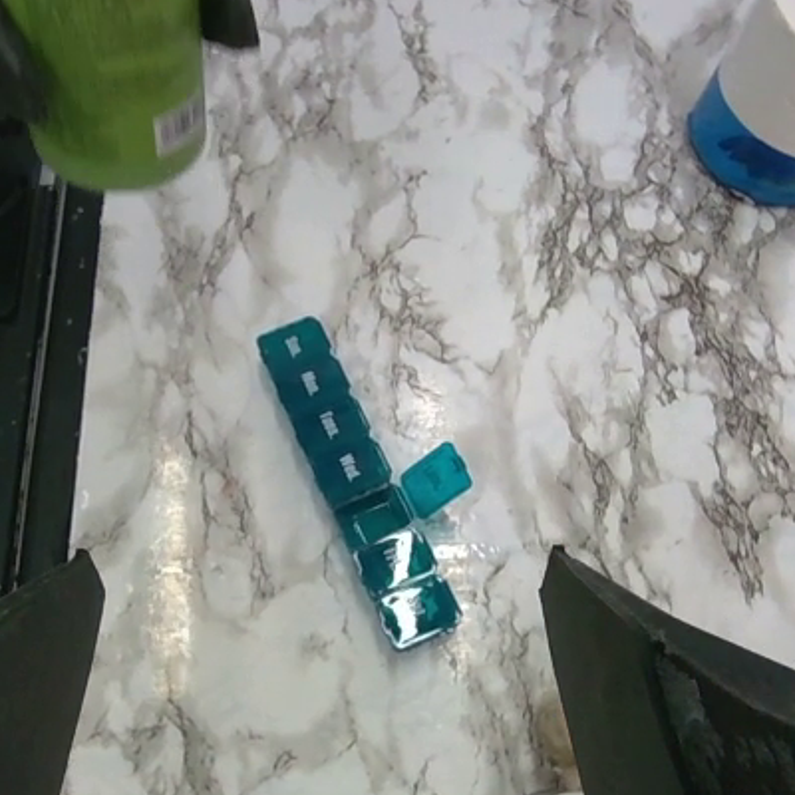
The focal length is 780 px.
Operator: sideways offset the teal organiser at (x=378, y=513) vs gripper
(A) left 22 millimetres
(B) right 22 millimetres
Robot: B
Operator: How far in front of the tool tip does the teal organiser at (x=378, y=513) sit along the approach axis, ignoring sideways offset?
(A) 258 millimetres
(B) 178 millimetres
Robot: B
